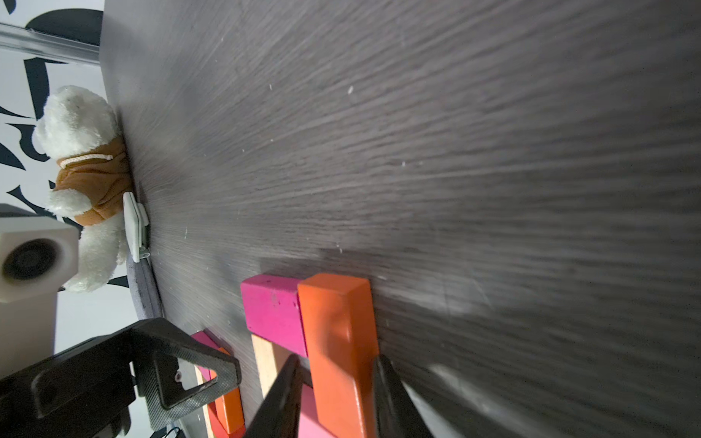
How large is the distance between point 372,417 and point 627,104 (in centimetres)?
10.6

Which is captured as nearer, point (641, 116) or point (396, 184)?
point (641, 116)

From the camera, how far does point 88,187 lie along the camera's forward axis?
0.394 metres

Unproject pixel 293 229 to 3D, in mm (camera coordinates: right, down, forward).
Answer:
(-29, 5, 126)

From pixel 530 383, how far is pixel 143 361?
0.217 meters

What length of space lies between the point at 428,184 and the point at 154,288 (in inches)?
21.89

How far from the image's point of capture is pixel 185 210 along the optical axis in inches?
10.05

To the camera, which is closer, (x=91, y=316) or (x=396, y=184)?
(x=396, y=184)

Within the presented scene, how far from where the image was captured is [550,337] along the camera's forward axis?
63 millimetres

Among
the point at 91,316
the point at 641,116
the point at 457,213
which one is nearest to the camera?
the point at 641,116

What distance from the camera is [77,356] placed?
5.43 inches

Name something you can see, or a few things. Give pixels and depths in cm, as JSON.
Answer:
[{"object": "orange block", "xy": [337, 345], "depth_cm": 9.4}]

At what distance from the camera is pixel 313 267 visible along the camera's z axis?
0.120 m

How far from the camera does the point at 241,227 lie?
167mm

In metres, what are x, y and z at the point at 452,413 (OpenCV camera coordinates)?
(0.033, 0.059, 0.084)

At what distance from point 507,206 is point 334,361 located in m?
0.076

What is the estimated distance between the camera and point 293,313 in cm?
11.0

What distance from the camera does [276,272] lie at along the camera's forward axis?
0.144m
